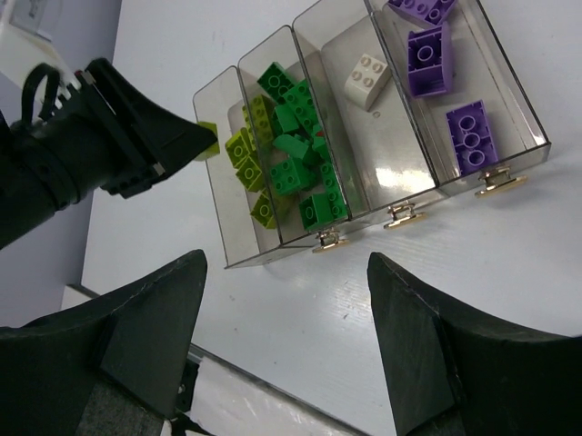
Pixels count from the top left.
**Pretend the robot grabs the dark green lego at (275, 81) and brings it to the purple brick at (474, 144). Does the gripper carry it left or right in the frame?**
right

**Is the white lego at (370, 74) too wide for the fingers, given they open to 20 millimetres? Return a boolean.**
True

**If the robot picked up the white lego at (370, 74), which horizontal direction would it need to carry it to reach the dark green lego at (275, 81)?**
left

**The white lego at (370, 74) is the goal: which vertical direction on screen gets the purple brick at (474, 144) there?**
up

